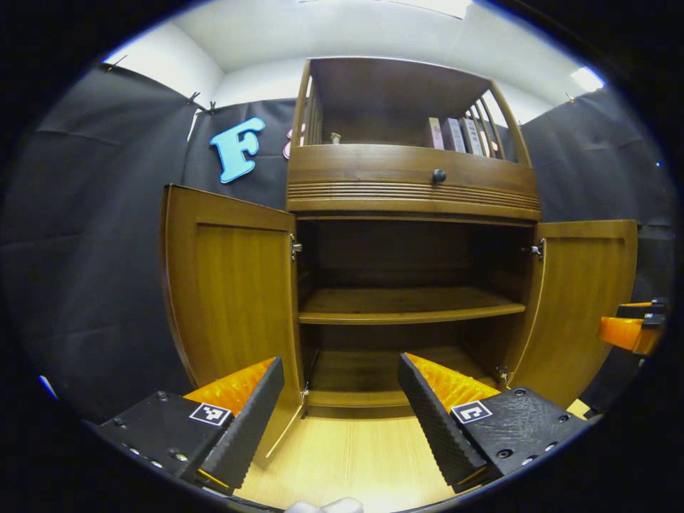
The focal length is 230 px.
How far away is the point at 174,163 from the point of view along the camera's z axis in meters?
0.686

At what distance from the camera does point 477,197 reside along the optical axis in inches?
14.80

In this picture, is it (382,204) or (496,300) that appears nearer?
(382,204)

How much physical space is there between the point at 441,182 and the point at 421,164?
52 millimetres

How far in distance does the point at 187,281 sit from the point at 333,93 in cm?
80.0

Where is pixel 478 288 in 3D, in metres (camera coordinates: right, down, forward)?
(0.434, 0.113, 0.627)

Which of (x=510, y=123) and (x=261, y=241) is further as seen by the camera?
(x=510, y=123)

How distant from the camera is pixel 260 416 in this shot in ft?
0.272

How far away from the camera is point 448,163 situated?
37.7 centimetres

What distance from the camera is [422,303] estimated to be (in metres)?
0.506

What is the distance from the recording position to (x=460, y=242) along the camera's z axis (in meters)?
0.780

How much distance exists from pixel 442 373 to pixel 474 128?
81.5cm

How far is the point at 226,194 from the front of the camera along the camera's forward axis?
0.827 metres

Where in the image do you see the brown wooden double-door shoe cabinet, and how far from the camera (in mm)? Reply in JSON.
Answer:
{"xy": [412, 185], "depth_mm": 383}

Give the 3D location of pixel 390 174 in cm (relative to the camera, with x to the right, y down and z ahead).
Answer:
(8.8, -16.9, 38.4)

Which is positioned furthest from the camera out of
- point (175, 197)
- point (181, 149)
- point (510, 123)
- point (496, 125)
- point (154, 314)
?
point (496, 125)

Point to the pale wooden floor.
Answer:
(355, 463)

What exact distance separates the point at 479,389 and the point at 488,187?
0.440 metres

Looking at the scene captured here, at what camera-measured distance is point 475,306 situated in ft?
1.467
